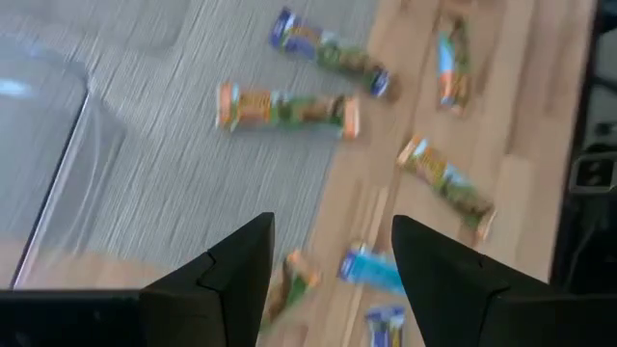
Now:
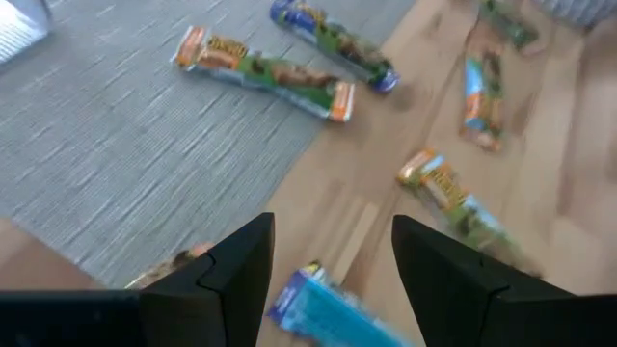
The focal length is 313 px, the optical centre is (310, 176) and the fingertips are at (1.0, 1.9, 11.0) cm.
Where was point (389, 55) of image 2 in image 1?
[376, 50]
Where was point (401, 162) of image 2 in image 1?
[398, 150]
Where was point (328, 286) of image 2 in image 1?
[370, 253]
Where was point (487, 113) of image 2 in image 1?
[457, 89]
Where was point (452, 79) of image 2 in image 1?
[428, 57]
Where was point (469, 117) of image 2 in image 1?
[444, 96]
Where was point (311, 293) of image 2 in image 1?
[361, 260]
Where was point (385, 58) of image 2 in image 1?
[376, 63]
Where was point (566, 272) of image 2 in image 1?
[510, 199]
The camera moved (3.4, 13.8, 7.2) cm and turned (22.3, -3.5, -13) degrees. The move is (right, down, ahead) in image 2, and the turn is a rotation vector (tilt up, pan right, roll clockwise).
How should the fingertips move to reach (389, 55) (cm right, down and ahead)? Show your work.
Match in image 1: (376, 50)
Lens distortion: small
Corrected for the turn = (376, 50) rotated by (-22.3, 3.5, 13) degrees = (403, 195)
Parallax in y = 195 − 55 = 140 px
Pixels from centre = 195 − 176 = 19 px
Depth = (focal length × move down − pixels from centre × move ahead) / parallax = (313 × 13.8 − 19 × 7.2) / 140 = (4319.4 − 136.8) / 140 = 4182.6 / 140 = 29.9 cm
Right of the camera = (x − centre x) × depth / focal length = (389 − 310) × 29.9 / 313 = 7.5 cm
Down from the camera = (y − centre y) × depth / focal length = (55 − 176) × 29.9 / 313 = -11.6 cm
Offset = (right, down, depth) − fingertips = (7.5, -11.6, 29.9) − (1.0, 1.9, 11.0) = (6.5, -13.5, 18.9) cm
Between the fingers? no
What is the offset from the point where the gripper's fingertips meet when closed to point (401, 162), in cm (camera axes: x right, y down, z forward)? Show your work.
Match in image 1: (398, 150)
Lens distortion: small
Corrected for the turn = (398, 150) rotated by (-22.3, 3.5, 13) degrees = (414, 300)
Parallax in y = 300 − 162 = 138 px
Pixels from centre = 300 − 176 = 124 px
Depth = (focal length × move down − pixels from centre × move ahead) / parallax = (313 × 13.8 − 124 × 7.2) / 138 = (4319.4 − 892.8) / 138 = 3426.6 / 138 = 24.8 cm
Right of the camera = (x − centre x) × depth / focal length = (401 − 310) × 24.8 / 313 = 7.2 cm
Down from the camera = (y − centre y) × depth / focal length = (162 − 176) × 24.8 / 313 = -1.1 cm
Offset = (right, down, depth) − fingertips = (7.2, -1.1, 24.8) − (1.0, 1.9, 11.0) = (6.2, -3.0, 13.8) cm
Between the fingers? no
